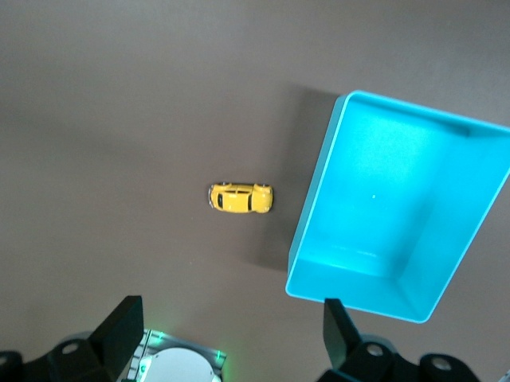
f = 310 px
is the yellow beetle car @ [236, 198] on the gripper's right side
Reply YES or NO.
NO.
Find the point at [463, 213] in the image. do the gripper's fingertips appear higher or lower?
In the image, the gripper's fingertips appear lower than the point at [463, 213].
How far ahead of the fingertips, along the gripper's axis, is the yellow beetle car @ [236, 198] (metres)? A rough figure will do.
It's 0.36 m.
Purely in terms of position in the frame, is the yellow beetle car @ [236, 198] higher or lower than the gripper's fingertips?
In the frame, the yellow beetle car @ [236, 198] appears higher than the gripper's fingertips.
